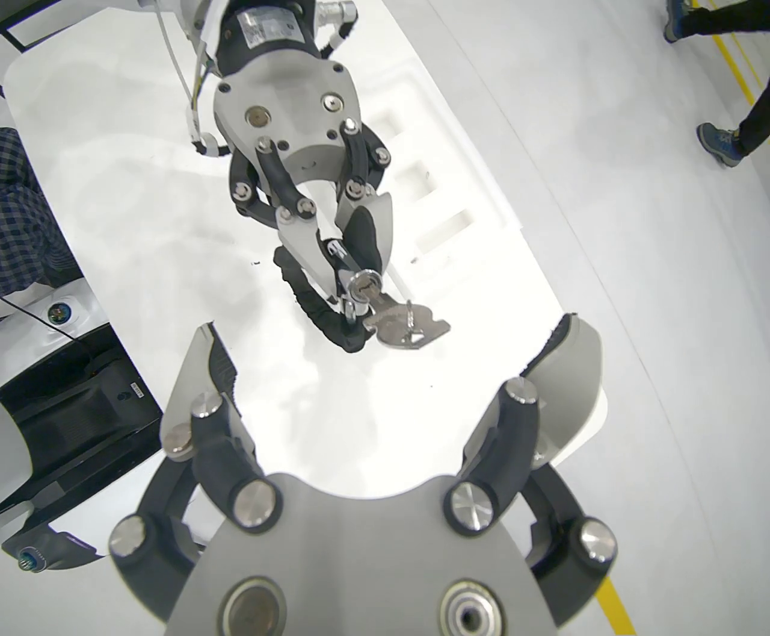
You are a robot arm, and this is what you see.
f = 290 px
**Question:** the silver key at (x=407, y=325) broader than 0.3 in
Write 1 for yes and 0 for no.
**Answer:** 1

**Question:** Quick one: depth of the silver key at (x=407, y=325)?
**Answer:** 5 in.

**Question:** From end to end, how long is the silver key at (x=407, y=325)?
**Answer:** 1 in.

